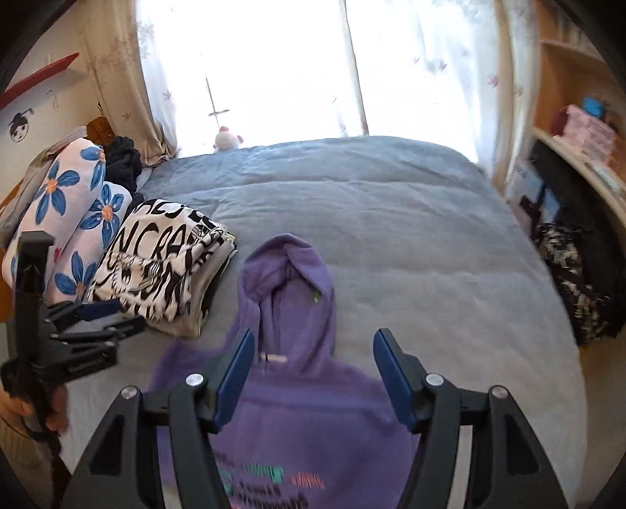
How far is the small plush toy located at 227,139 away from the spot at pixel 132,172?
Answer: approx 0.524 m
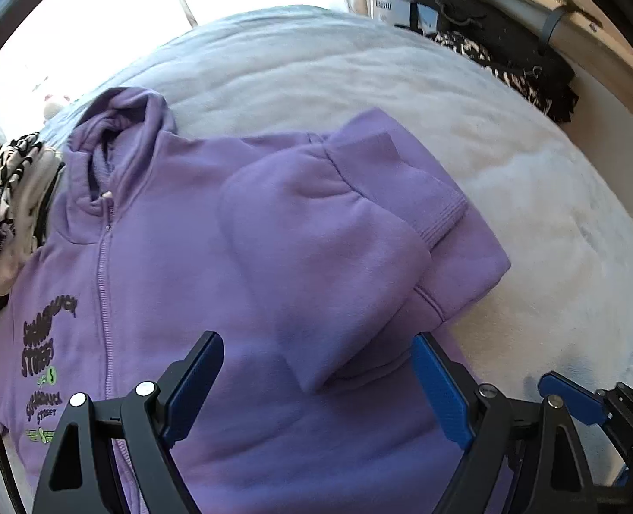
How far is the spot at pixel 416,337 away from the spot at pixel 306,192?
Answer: approx 0.094 m
